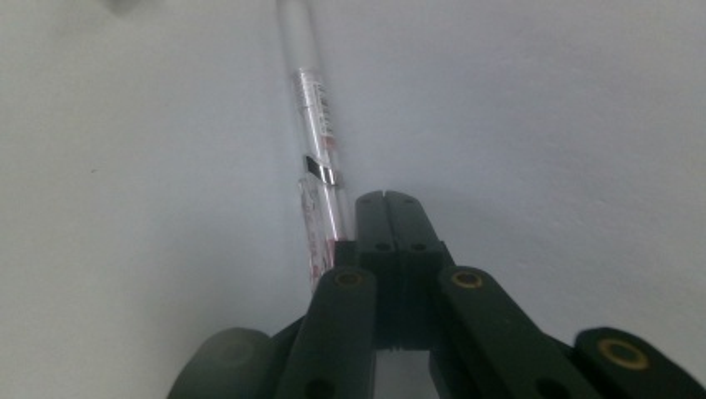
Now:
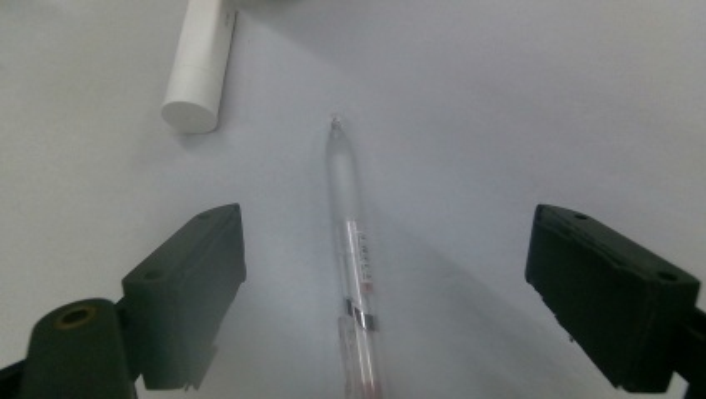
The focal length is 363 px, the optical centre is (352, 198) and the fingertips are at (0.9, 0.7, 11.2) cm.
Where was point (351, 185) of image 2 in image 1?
[306, 34]
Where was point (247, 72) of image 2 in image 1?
out of view
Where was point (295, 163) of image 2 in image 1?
[242, 19]
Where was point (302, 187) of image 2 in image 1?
[251, 43]
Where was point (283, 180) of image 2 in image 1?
[230, 39]
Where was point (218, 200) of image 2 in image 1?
[158, 68]
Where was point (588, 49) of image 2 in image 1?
out of view
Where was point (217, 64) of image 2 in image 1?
out of view
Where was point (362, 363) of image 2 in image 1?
[326, 220]
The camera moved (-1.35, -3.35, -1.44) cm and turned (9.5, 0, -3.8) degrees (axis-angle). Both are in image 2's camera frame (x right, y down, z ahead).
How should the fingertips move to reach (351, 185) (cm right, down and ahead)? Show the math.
In image 1: (306, 34)
Lens distortion: small
With the camera's turn undone = (306, 34) rotated by (-9.5, 0, 3.8) degrees = (317, 99)
Shift in y = 99 − 185 = -86 px
Pixels from centre = 99 − 198 = -99 px
Depth = (focal length × move down − pixels from centre × move ahead) / shift = (363 × (-3.35) − (-99) × (-1.44)) / (-86) = (-1216.05 − 142.56) / (-86) = -1358.61 / (-86) = 15.8 cm
Right of the camera = (x − centre x) × depth / focal length = (351 − 352) × 15.8 / 363 = 0.0 cm
Down from the camera = (y − centre y) × depth / focal length = (185 − 198) × 15.8 / 363 = -0.6 cm
Offset = (right, down, depth) − fingertips = (0.0, -0.6, 15.8) − (0.9, 0.7, 11.2) = (-0.9, -1.3, 4.6) cm
Between the fingers? no
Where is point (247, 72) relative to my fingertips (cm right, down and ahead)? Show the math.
In image 1: out of view, so can't triangulate
Depth ≈ 19.2 cm
Right of the camera = (x − centre x) × depth / focal length = (247 − 352) × 19.2 / 363 = -5.6 cm
Down from the camera = (y − centre y) × depth / focal length = (72 − 198) × 19.2 / 363 = -6.7 cm
Offset = (right, down, depth) − fingertips = (-5.6, -6.7, 19.2) − (0.9, 0.7, 11.2) = (-6.5, -7.4, 8.0) cm
Between the fingers? no
